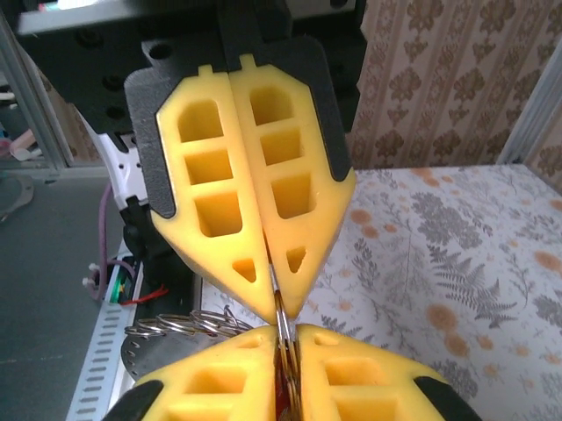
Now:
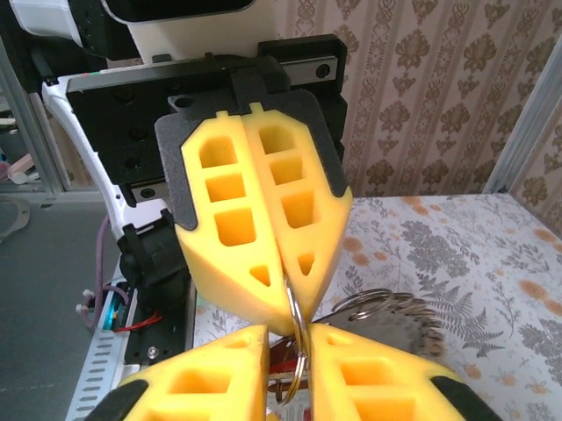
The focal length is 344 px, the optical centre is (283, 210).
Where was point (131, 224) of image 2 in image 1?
[134, 197]
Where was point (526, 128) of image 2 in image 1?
[544, 94]
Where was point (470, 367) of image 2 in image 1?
[482, 338]
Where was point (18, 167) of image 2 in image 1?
[20, 143]
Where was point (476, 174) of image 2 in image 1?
[489, 145]
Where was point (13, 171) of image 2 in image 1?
[15, 147]
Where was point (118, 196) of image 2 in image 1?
[121, 166]
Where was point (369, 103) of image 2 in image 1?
[378, 70]
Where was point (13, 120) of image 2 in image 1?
[12, 95]
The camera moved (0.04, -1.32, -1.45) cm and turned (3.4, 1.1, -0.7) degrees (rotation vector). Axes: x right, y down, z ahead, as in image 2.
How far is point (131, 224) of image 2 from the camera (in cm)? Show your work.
Match in image 1: (134, 197)
Lens distortion: small
With the camera's turn undone = (134, 197) rotated by (-3.4, -1.1, 0.7) degrees = (126, 216)
Disparity in y = 216 - 224 = -8 px, too small to triangulate
Estimated depth ≈ 39.6 cm
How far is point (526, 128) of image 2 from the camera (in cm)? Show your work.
Match in image 1: (544, 94)
Lens distortion: small
With the camera's turn undone = (544, 94) rotated by (-3.4, -1.1, 0.7) degrees = (531, 121)
Disparity in y = 121 - 128 = -7 px, too small to triangulate
Estimated depth ≈ 76.8 cm
